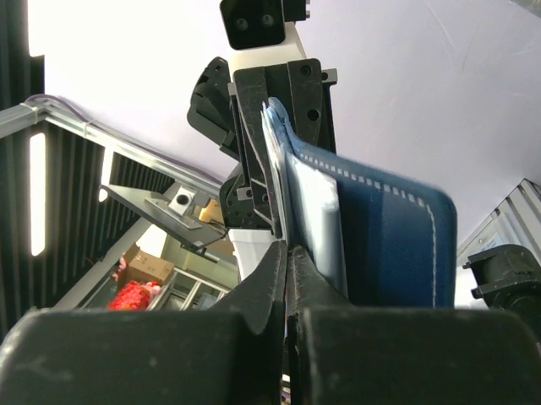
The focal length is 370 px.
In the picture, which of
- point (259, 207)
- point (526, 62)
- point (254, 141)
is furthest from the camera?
point (526, 62)

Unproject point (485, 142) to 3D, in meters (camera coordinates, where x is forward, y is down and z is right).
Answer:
(0.614, -0.106, 0.376)

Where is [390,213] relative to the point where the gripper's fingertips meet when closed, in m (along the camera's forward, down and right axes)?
(-0.043, -0.017, 0.029)

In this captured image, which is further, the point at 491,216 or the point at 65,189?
the point at 65,189

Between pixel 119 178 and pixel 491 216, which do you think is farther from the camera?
pixel 119 178

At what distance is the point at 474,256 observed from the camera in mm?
419

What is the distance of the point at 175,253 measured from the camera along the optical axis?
436.0cm

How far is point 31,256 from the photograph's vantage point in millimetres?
3225

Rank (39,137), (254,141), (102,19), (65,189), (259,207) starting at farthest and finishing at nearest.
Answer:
(65,189)
(39,137)
(102,19)
(259,207)
(254,141)

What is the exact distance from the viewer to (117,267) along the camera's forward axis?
4.28 meters

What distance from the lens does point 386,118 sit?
2.088ft

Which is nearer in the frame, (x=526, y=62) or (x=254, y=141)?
(x=254, y=141)

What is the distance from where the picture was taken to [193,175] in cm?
77.3

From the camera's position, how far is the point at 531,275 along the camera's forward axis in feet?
1.19

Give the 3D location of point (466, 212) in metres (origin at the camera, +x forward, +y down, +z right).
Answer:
(0.694, 0.019, 0.385)

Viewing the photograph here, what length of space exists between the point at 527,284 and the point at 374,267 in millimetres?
343

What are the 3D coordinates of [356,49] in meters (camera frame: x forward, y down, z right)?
(0.587, -0.249, 0.140)

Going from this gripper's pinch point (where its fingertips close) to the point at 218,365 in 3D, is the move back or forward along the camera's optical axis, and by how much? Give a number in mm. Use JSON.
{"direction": "back", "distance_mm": 114}

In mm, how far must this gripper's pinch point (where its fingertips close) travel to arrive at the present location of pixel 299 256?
28

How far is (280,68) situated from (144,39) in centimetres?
50.5

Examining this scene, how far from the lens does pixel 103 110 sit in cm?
76.0

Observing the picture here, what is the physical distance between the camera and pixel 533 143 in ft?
1.95

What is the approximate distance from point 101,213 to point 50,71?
11.623 feet

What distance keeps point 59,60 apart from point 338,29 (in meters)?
0.53

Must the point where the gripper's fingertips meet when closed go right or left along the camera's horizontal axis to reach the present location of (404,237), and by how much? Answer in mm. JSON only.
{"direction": "right", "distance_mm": 32}

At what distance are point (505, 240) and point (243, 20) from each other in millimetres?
589

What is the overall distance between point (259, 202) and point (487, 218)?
0.60 m
